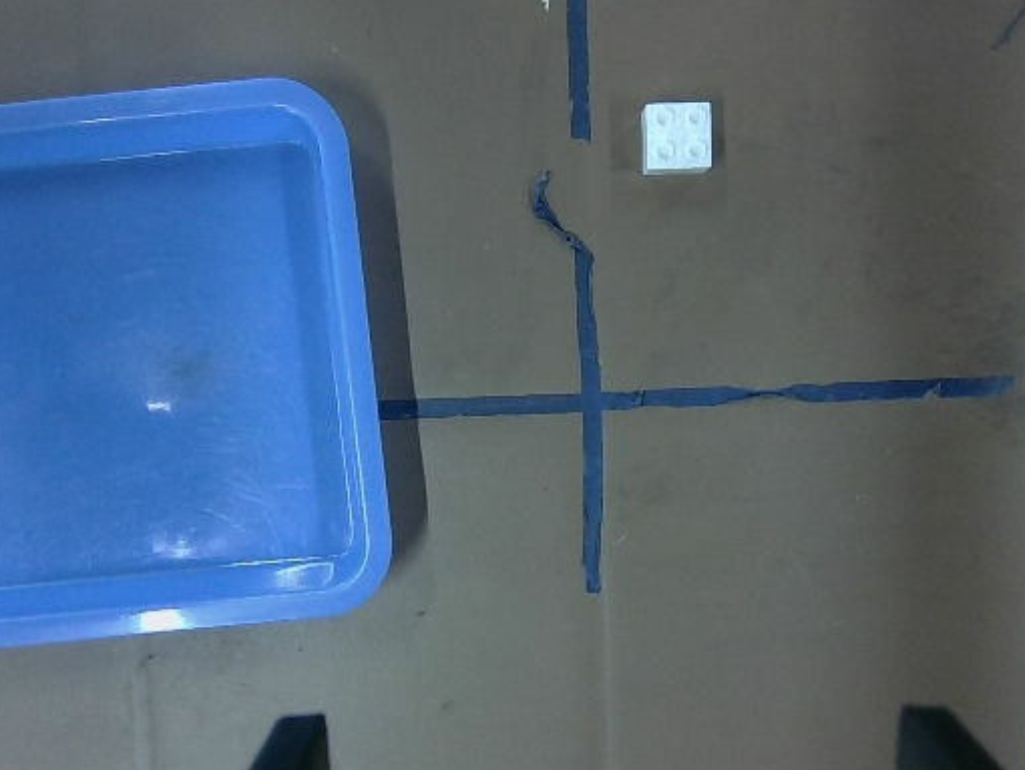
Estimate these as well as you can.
If only the left half of the picture were kept, would the white block seen at (676, 127) be cropped out?
=> Yes.
Pulling the white block seen at (676, 127) to centre it in the picture: is the leading edge its left or right side?
=> Left.
